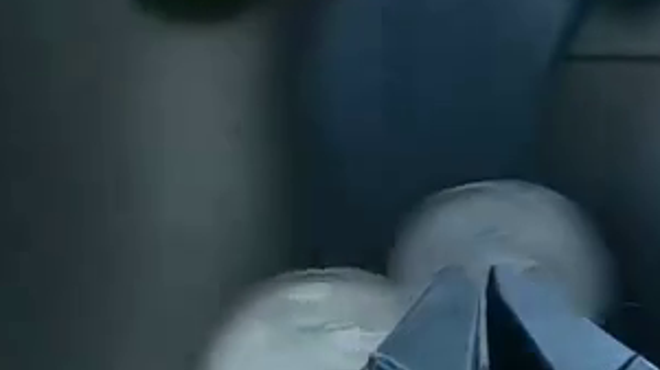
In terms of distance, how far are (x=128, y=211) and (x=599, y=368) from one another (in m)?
0.297

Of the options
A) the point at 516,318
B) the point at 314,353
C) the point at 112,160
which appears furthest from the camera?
the point at 112,160

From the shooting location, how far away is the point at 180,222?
0.337 m

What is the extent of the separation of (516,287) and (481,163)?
0.893 feet

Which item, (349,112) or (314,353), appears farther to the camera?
(349,112)

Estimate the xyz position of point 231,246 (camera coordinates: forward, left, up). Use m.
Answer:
(0.331, 0.043, -0.028)

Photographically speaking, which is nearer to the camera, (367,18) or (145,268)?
(145,268)

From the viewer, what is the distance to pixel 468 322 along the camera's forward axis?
82mm

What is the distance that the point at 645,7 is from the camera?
1.399 ft

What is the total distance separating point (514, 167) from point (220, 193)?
0.146m

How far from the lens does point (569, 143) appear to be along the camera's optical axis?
366 millimetres

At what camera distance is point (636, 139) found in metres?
0.369

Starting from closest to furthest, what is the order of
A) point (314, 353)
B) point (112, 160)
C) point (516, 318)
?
point (516, 318) → point (314, 353) → point (112, 160)

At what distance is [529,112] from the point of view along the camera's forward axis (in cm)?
37.6

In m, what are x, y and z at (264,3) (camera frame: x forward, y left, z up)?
(0.419, 0.036, 0.105)

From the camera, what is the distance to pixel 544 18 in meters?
0.418

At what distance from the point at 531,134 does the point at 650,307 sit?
0.108m

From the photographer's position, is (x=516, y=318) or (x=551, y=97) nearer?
(x=516, y=318)

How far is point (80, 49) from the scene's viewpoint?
395 millimetres

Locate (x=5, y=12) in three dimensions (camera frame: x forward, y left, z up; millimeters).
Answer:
(408, 172, 93)

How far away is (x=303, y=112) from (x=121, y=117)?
0.293 feet

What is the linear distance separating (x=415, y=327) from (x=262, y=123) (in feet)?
0.969

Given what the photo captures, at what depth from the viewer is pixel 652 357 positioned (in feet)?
0.986
